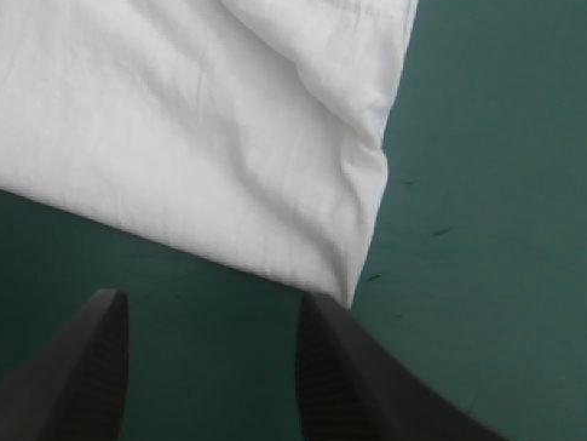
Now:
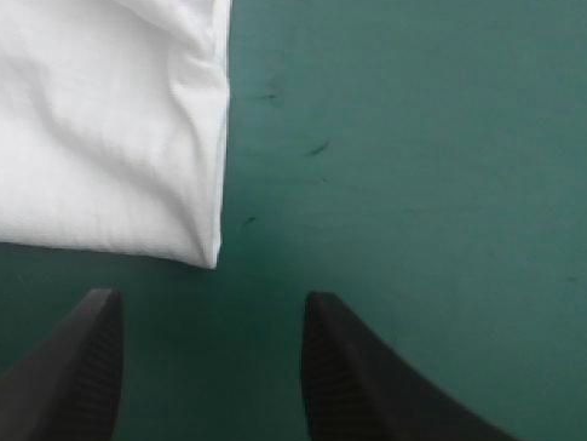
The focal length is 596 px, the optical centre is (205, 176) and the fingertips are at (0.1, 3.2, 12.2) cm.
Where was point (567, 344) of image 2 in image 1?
out of view
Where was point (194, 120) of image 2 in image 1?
[359, 194]
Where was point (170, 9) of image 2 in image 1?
[358, 111]
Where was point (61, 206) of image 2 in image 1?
[238, 236]
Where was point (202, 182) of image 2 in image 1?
[360, 242]
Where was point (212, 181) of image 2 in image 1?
[366, 243]
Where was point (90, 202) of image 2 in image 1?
[260, 237]
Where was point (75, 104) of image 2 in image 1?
[263, 162]
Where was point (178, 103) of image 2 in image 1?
[347, 179]
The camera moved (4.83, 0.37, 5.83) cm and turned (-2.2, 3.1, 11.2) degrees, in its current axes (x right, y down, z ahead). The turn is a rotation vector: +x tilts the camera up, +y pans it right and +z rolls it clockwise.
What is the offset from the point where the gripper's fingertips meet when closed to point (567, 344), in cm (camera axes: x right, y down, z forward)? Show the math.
In image 1: out of view, so can't triangulate
Estimated depth ≈ 18.8 cm
Right of the camera ≈ 11.3 cm
Down from the camera ≈ 5.2 cm
Offset = (right, down, depth) − fingertips = (11.3, 5.2, 18.8) − (0.1, 3.2, 12.2) = (11.2, 2.0, 6.6) cm
Would the fingertips close on that exact spot? no
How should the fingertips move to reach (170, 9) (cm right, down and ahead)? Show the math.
In image 1: (358, 111)
Lens distortion: small
With the camera's turn undone = (358, 111) rotated by (2.2, -3.1, -11.2) degrees = (307, 64)
Parallax in x = 307 − 170 = 137 px
Pixels from centre = 307 − 205 = 102 px
Depth = (focal length × move right − pixels from centre × move ahead) ÷ parallax = (596 × 4.83 − 102 × 5.83) ÷ 137 = (2878.68 − 594.66) ÷ 137 = 2284.02 ÷ 137 = 16.7 cm
Right of the camera = (x − centre x) × depth ÷ focal length = (170 − 205) × 16.7 ÷ 596 = -1.0 cm
Down from the camera = (y − centre y) × depth ÷ focal length = (9 − 176) × 16.7 ÷ 596 = -4.7 cm
Offset = (right, down, depth) − fingertips = (-1.0, -4.7, 16.7) − (0.1, 3.2, 12.2) = (-1.1, -7.9, 4.5) cm
Would the fingertips close on that exact spot? no
